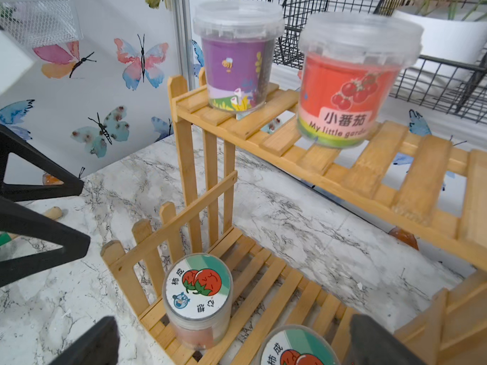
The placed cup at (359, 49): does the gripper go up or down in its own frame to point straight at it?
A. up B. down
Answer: A
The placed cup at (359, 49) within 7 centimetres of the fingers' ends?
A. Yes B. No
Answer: B
